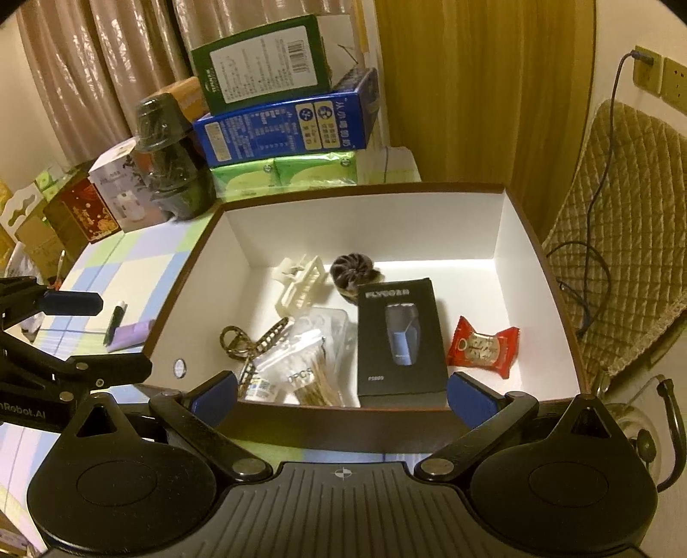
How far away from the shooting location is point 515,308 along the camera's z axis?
0.293 meters

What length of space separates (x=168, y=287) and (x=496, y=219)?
462 millimetres

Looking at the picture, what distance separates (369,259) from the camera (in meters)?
0.372

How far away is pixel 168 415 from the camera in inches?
2.85

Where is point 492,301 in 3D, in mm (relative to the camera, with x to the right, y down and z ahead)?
(169, 5, 335)

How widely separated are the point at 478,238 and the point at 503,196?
63 mm

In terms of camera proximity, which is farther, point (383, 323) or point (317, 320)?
point (317, 320)

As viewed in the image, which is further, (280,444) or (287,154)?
(287,154)

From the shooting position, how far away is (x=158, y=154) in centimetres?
45.1

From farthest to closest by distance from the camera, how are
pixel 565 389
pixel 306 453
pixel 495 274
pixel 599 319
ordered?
pixel 599 319
pixel 495 274
pixel 306 453
pixel 565 389

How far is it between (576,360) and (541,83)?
62.6 cm

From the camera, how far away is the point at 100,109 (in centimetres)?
106.4

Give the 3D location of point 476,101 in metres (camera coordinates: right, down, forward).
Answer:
(0.269, -0.395, 0.518)

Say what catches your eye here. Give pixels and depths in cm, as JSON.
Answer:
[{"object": "white-lined box", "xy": [365, 232], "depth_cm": 36.5}, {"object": "black shaver carton", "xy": [399, 339], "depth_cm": 27.6}]

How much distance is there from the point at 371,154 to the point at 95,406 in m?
0.525

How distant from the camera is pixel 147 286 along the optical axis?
45.8 centimetres

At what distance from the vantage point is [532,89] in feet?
1.562

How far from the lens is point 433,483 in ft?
0.176
